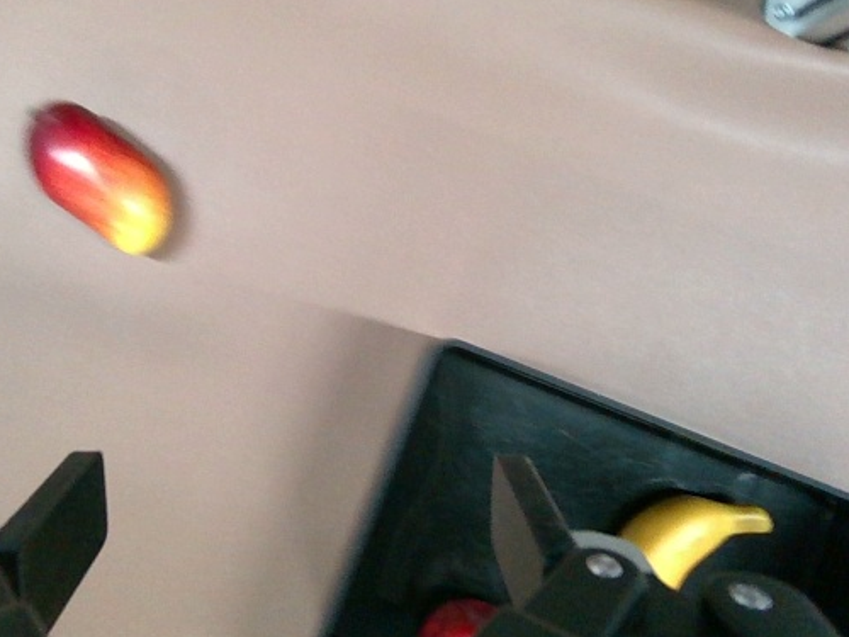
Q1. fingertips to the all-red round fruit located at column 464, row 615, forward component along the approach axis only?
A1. About 24.2 centimeters, forward only.

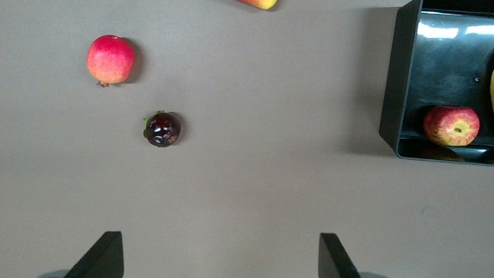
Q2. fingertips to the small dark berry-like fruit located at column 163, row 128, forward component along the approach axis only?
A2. About 40.2 centimeters, forward only.

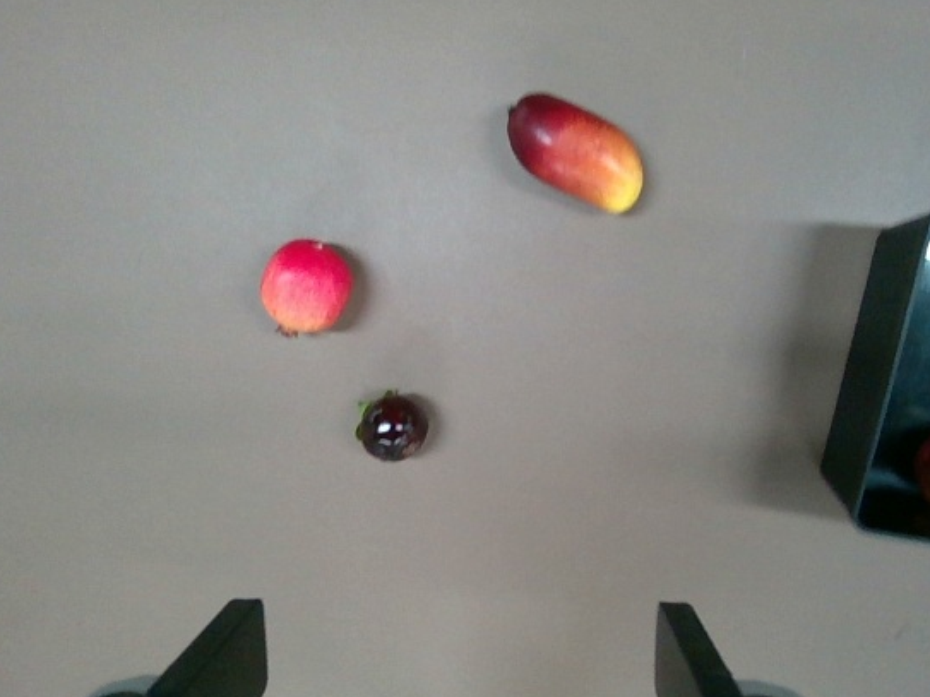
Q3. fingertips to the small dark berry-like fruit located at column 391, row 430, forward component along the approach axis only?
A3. About 41.3 centimeters, forward only.

